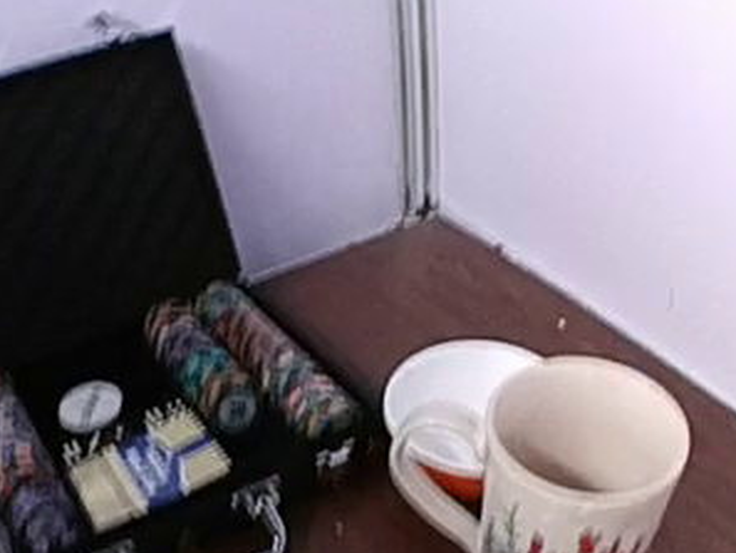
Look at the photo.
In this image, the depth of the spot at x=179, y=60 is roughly 62.9 centimeters.
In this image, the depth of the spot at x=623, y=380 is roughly 38.8 centimeters.
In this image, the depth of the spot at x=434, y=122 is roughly 81.2 centimeters.
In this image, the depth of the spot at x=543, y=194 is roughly 71.3 centimeters.
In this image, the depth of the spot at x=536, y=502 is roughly 33.6 centimeters.
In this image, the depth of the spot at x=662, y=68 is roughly 55.8 centimeters.
